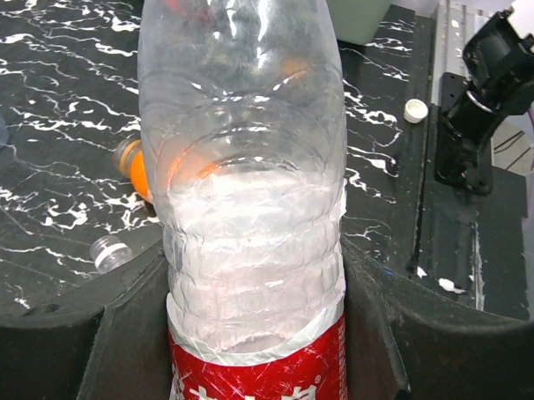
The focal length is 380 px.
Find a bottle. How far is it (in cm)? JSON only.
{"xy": [241, 89], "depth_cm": 8.9}
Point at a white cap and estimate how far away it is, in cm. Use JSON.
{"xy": [415, 109], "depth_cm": 51.7}
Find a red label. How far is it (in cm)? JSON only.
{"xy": [303, 378], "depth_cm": 9.5}
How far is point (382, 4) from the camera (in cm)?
51.0
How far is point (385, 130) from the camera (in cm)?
49.4
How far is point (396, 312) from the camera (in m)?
0.08
